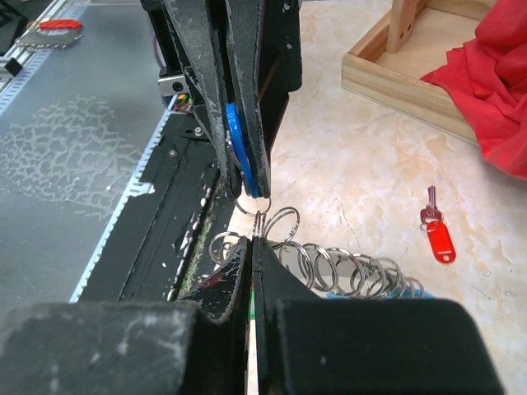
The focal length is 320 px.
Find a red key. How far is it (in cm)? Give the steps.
Pixel: (438, 234)
Edges: (434, 221), (448, 264)
Size in the image = √((448 - 434)² + (264 - 221)²) = 45 px
True size ≈ 4.9 cm
Depth = focal length · true size / size in the image = 320 · 4.9 / 45 = 34.8 cm
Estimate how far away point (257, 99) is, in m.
0.117
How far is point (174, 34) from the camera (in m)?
0.142
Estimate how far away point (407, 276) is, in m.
0.343
